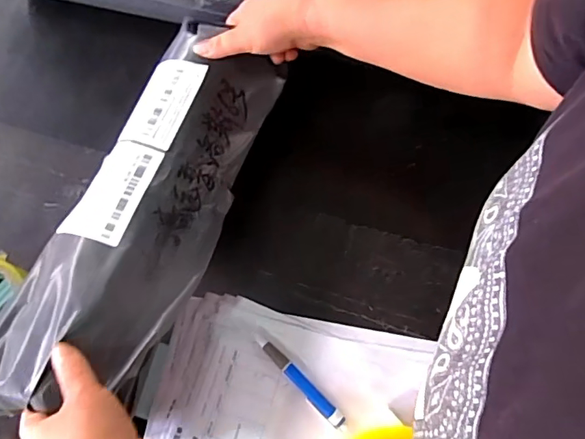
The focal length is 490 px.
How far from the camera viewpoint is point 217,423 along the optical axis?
1.531ft

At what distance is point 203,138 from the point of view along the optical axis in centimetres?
48.2

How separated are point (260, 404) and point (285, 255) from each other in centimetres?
15.2

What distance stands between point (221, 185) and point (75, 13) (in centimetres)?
36.3

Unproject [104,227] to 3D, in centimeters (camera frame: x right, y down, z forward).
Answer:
(-16.7, 0.7, 43.3)

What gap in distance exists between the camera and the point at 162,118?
473 mm

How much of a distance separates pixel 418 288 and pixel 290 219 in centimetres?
15.6

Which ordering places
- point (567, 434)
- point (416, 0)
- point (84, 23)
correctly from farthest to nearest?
point (84, 23) → point (416, 0) → point (567, 434)

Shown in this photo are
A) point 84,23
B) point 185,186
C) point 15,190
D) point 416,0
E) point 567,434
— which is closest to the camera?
point 567,434

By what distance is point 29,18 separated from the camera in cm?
66.0

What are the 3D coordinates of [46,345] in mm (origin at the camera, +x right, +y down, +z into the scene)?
(-201, 102, 399)

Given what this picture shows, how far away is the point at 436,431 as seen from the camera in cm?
26.3

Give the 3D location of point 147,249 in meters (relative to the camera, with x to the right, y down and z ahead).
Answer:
(-0.132, 0.027, 0.443)

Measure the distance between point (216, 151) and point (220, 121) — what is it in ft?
0.104

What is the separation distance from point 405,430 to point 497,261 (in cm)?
21.6

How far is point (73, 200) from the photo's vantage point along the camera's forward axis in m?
0.564

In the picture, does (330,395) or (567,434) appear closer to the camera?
(567,434)

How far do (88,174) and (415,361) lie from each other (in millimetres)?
421

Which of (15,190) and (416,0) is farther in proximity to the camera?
(15,190)

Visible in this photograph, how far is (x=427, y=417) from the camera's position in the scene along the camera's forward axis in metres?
0.277

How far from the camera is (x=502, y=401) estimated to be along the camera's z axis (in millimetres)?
226

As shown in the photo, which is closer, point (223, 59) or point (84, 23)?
point (223, 59)

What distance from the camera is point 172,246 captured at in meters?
0.458
